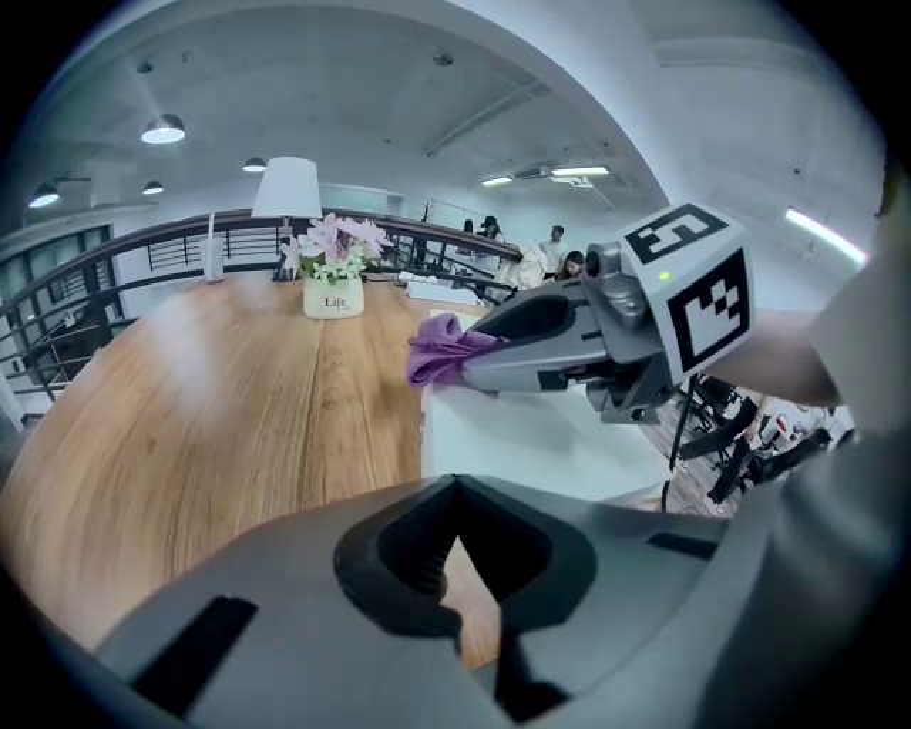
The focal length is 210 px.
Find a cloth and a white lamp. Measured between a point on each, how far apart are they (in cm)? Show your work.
Cloth: at (439, 349), depth ≈ 16.1 cm
White lamp: at (289, 194), depth ≈ 41.6 cm
Gap in the image plane ≈ 65.7 cm
Depth gap = 41.6 - 16.1 = 25.5 cm
Total distance = sqrt(gap in the image plane^2 + depth gap^2) = sqrt(65.7^2 + 25.5^2) = 70.5 cm
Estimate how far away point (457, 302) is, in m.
0.673
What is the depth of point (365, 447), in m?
0.189
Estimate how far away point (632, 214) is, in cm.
284.0
